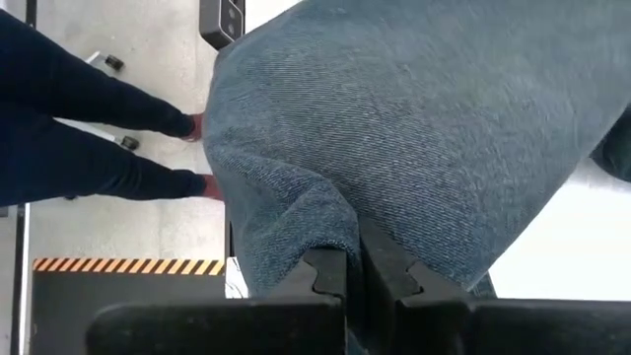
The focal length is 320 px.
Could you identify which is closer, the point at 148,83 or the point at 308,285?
the point at 308,285

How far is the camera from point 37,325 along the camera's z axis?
1.216 metres

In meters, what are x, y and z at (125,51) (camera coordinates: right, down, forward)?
(-0.803, -0.533, 1.324)

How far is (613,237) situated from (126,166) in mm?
889

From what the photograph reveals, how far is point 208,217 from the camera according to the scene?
111.6 cm

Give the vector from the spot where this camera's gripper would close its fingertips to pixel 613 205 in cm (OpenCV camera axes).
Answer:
(23.9, 0.4, 15.6)

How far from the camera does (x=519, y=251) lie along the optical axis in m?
0.281

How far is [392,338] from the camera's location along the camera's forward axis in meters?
0.062

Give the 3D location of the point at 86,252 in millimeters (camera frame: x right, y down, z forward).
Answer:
(-902, 288, 1232)

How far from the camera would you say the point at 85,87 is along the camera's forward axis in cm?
68.0

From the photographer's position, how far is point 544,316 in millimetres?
34

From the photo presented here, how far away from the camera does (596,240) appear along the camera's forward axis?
26.7 cm

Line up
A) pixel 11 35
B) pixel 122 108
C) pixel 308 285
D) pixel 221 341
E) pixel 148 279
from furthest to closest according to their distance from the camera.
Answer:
pixel 148 279 → pixel 122 108 → pixel 11 35 → pixel 308 285 → pixel 221 341

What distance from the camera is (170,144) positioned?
47.53 inches

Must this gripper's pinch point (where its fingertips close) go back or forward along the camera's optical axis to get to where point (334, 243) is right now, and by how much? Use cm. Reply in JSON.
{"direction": "back", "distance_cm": 2.7}

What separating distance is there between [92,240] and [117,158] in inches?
26.90

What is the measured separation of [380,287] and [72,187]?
31.56 inches

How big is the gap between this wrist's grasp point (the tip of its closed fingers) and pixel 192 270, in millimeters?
1090

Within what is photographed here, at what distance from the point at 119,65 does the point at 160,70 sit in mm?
201

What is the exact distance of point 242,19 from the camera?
362 millimetres

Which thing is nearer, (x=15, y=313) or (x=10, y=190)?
(x=10, y=190)

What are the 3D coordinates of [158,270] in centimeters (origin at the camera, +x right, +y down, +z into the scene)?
(-55.9, 32.2, 111.3)

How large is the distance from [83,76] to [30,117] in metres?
0.150

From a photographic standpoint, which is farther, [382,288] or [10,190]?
[10,190]

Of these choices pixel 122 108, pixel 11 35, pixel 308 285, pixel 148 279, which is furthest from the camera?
pixel 148 279

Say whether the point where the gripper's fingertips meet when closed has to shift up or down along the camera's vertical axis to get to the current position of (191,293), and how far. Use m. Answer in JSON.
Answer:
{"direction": "down", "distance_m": 0.362}

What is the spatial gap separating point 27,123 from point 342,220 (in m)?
0.714
